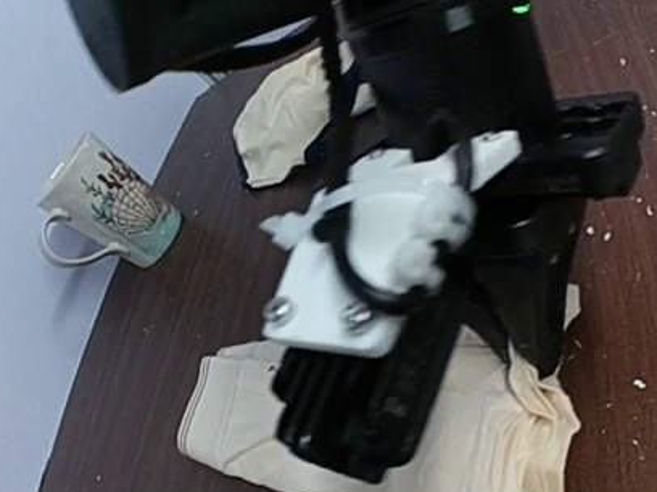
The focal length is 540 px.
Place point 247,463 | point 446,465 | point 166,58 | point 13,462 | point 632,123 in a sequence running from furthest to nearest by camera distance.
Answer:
point 13,462 > point 247,463 > point 446,465 > point 632,123 > point 166,58

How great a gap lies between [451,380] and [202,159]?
1.621ft

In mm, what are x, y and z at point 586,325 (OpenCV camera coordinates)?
(110, 33, 211)

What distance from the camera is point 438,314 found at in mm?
118

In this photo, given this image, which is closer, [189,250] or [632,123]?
[632,123]

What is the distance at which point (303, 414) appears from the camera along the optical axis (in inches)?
4.27

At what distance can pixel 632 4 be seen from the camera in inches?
12.19

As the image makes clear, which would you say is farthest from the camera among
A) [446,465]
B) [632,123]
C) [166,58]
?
[446,465]

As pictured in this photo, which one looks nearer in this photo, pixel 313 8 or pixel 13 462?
pixel 313 8

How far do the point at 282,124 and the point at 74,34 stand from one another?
1.389 feet

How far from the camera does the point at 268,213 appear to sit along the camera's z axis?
0.45 meters

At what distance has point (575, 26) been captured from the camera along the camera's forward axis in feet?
1.09

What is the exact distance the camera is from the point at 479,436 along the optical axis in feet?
0.65

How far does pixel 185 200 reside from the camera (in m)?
0.60

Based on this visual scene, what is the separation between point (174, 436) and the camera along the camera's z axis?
36.0 centimetres

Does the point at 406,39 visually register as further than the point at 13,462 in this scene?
No

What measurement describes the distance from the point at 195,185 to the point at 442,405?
18.05 inches

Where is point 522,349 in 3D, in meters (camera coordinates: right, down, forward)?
(0.071, 0.038, 0.187)

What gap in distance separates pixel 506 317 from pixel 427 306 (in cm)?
7.1

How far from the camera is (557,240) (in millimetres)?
151

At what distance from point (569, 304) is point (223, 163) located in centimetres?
45.4

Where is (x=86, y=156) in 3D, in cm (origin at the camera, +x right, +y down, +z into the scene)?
(-23.3, -8.9, 48.5)

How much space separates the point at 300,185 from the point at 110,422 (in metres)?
0.26
